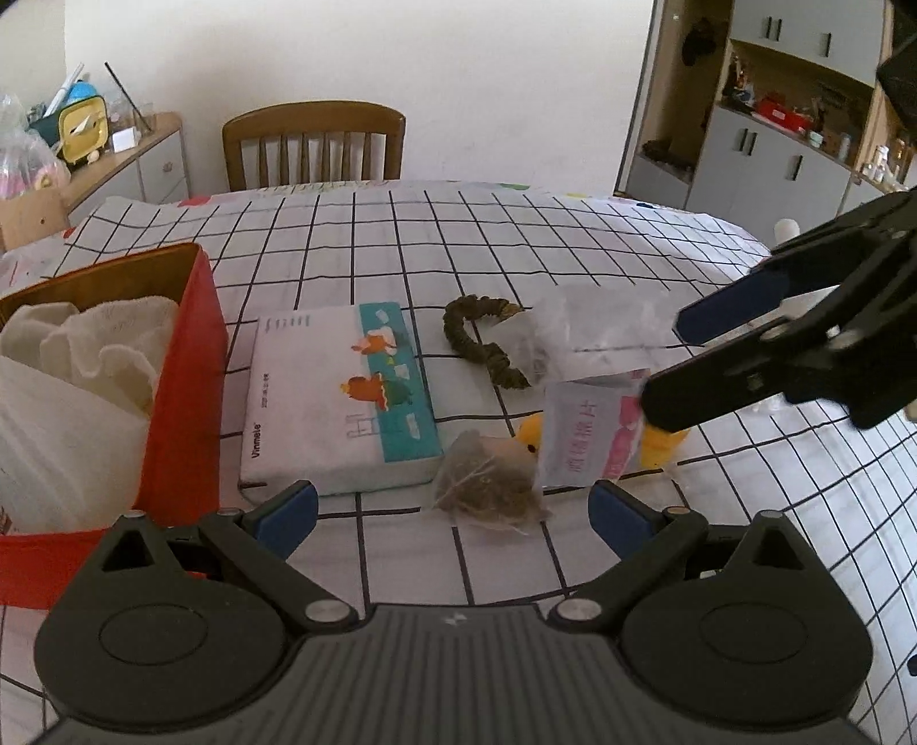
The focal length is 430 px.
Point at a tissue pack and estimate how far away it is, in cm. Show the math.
Position in the image: (343, 401)
Edge pixels: (246, 408), (425, 392)
Apparent size = √((425 - 246)² + (408 - 392)²) = 180 px
Physical size ≈ 8.2 cm
Distance = focal length × physical size / apparent size = 430 × 8.2 / 180 = 19.6 cm
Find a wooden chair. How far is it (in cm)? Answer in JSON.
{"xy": [314, 146], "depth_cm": 90.4}
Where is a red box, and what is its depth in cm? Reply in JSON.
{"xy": [183, 377], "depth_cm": 14.9}
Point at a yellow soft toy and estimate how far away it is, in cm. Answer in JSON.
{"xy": [532, 435], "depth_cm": 18.4}
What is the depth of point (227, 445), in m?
0.186
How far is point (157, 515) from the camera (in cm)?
10.3
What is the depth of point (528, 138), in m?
1.067
